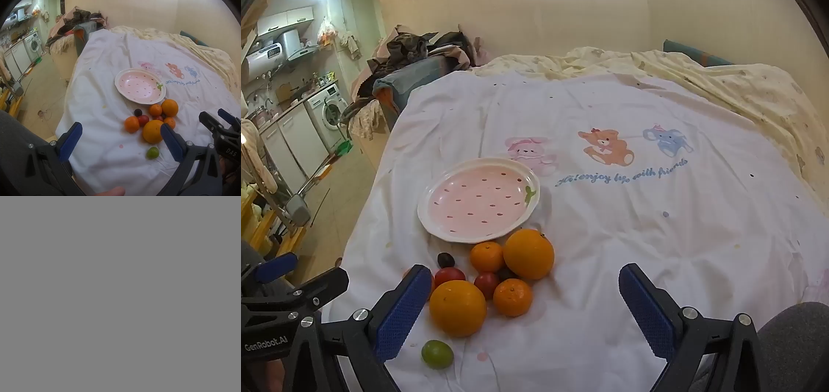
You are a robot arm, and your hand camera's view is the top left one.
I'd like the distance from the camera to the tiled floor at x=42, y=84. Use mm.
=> 1019 mm
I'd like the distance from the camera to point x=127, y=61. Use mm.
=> 457 mm
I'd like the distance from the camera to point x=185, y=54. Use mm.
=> 668 mm
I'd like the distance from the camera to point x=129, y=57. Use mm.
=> 469 mm
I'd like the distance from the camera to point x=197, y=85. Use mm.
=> 381 mm
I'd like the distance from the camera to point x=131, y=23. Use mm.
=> 1272 mm
